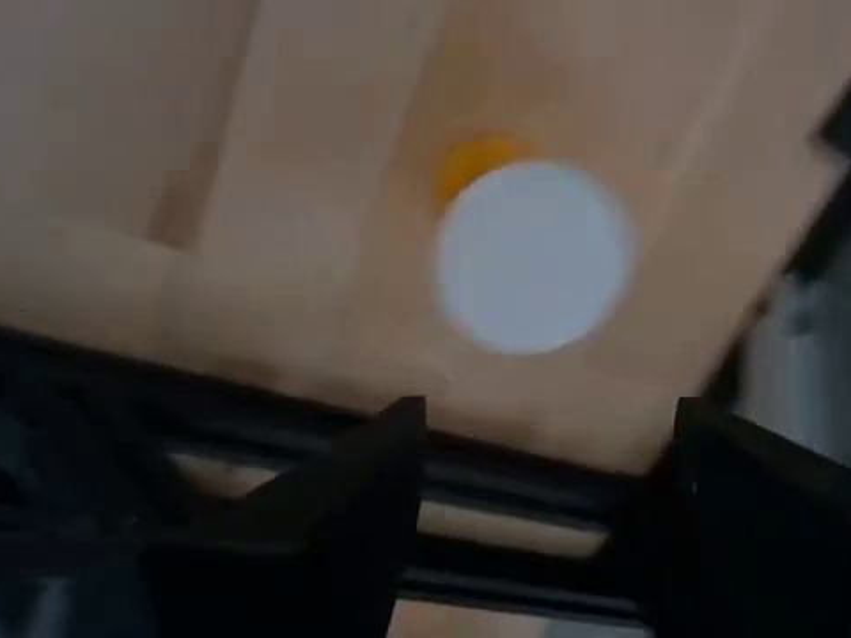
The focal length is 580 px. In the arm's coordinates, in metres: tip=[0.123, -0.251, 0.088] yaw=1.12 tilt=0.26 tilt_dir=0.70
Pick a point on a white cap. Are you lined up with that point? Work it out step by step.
White cap: pixel (532, 257)
Spot straight below the gripper: (516, 346)
Offset right in the image ≈ 0.004 m
Offset up in the image ≈ 0.022 m
Image right, in the arm's axes = (cos(yaw), sin(yaw)) = (cos(1.12), sin(1.12)) = (0.436, 0.900)
Image up, in the arm's axes = (-sin(yaw), cos(yaw)) = (-0.900, 0.436)
Move = offset right × image right + offset up × image up = 0.004 × (0.436, 0.900) + 0.022 × (-0.900, 0.436) = (-0.018, 0.013) m
Target = tip + move = (0.123, -0.251) + (-0.018, 0.013) = (0.105, -0.238) m
Length of the move = √((-0.018)² + 0.013²) = 0.022 m
Lined up (within 0.02 m)? 0.022 ≥ 0.02, so no
